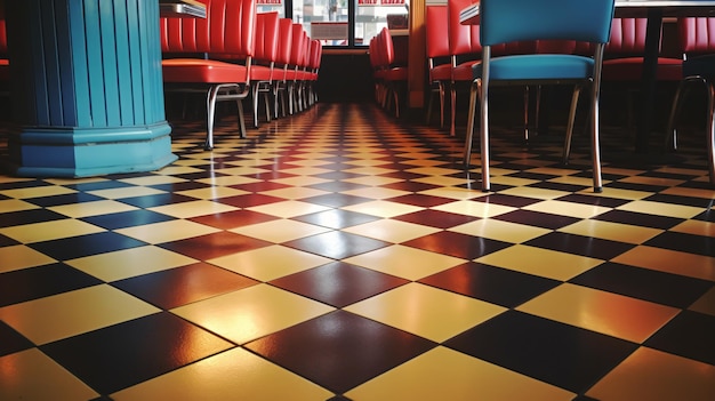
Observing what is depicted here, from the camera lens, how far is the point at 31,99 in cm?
272

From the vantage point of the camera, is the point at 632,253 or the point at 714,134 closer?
the point at 632,253

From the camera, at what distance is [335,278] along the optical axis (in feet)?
4.51

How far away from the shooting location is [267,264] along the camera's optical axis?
148 centimetres

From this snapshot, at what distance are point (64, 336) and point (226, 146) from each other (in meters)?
3.22

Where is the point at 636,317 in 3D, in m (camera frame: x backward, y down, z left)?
(-1.15, 0.22, -0.53)

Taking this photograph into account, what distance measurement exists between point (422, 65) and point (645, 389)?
5.58m

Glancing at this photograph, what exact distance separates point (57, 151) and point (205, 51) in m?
1.99

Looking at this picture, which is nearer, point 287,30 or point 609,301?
point 609,301

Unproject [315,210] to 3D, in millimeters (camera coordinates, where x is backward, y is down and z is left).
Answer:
(-2102, 35, 143)

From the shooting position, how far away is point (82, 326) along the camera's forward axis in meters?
1.10

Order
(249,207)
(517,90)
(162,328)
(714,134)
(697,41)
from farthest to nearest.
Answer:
(517,90) → (697,41) → (714,134) → (249,207) → (162,328)

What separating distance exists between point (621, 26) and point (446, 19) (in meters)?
1.37

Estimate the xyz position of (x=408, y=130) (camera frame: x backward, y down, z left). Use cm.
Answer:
(-551, -63, -46)

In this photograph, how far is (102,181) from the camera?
8.76 ft

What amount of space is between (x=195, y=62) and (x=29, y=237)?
7.51 ft

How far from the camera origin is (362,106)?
35.6 feet

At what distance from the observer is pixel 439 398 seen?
0.85 metres

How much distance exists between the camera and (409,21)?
6367 mm

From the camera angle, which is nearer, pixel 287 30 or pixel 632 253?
pixel 632 253

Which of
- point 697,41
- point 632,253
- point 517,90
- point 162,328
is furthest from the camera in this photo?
point 517,90

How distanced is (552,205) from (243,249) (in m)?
1.19

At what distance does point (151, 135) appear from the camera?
9.74 feet
